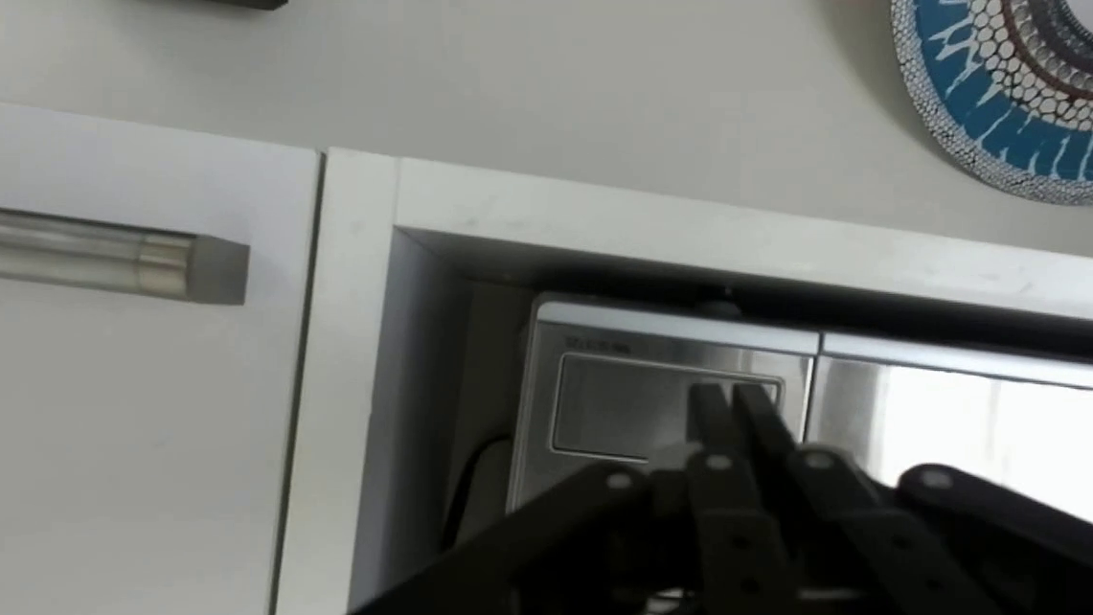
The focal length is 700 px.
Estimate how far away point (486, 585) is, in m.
0.093
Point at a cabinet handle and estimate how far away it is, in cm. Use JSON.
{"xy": [98, 258], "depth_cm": 15.2}
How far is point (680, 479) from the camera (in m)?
0.130
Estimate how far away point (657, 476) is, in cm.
12.9
